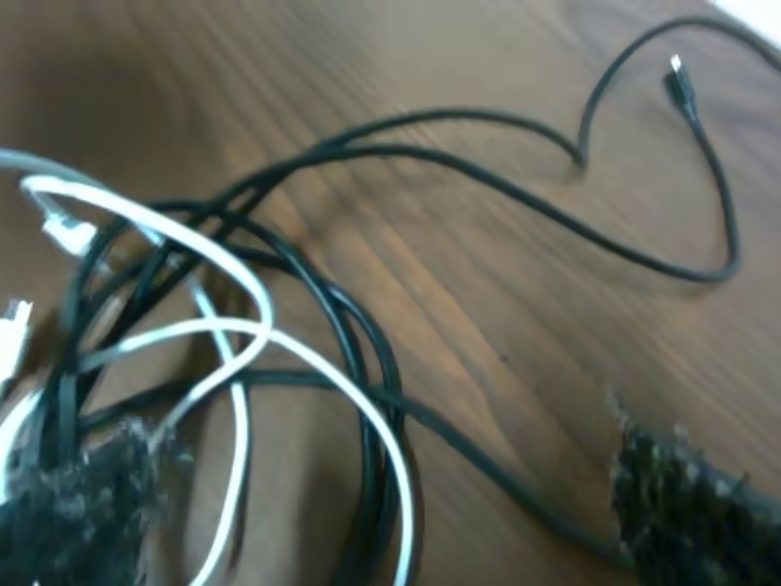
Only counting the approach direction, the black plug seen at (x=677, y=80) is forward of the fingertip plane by 9.9 inches.
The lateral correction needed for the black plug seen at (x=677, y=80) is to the right.
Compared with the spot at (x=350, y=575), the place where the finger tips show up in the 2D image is higher.
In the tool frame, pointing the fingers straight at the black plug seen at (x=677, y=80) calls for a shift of 6.8 inches to the right and 2.2 inches up.
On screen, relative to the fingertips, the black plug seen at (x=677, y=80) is higher.
